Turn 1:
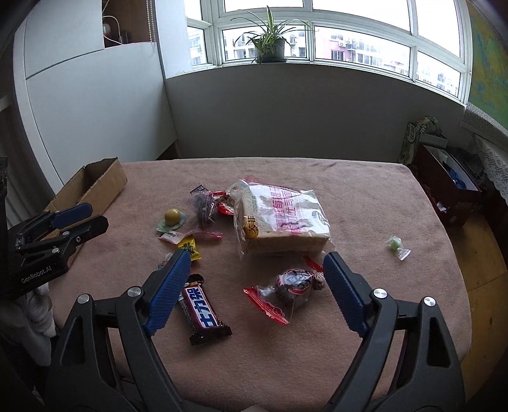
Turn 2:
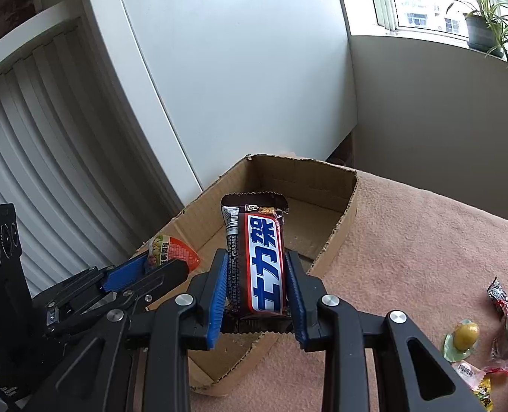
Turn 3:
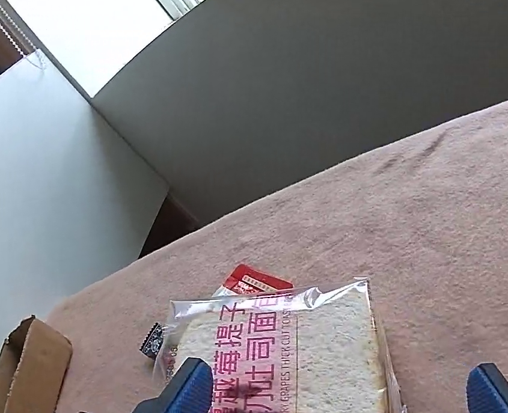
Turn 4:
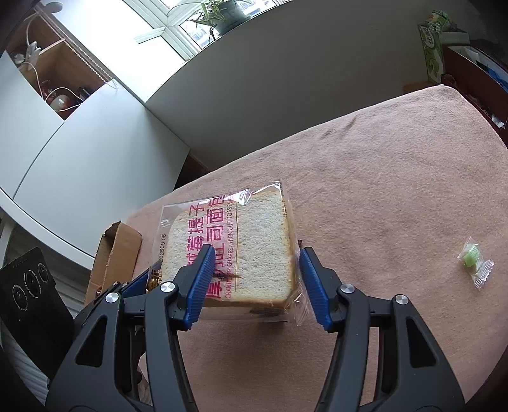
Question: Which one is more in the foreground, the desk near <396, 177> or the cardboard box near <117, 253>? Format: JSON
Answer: {"estimate": "desk"}

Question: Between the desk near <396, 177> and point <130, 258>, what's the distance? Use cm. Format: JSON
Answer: {"estimate_cm": 46.6}

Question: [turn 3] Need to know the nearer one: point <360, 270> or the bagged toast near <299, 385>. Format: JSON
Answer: {"estimate": "bagged toast near <299, 385>"}

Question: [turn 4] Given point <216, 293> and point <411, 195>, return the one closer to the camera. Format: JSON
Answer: {"estimate": "point <216, 293>"}

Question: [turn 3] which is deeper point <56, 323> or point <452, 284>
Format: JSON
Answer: {"estimate": "point <56, 323>"}

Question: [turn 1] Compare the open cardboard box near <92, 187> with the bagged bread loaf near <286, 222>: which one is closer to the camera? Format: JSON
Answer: {"estimate": "bagged bread loaf"}

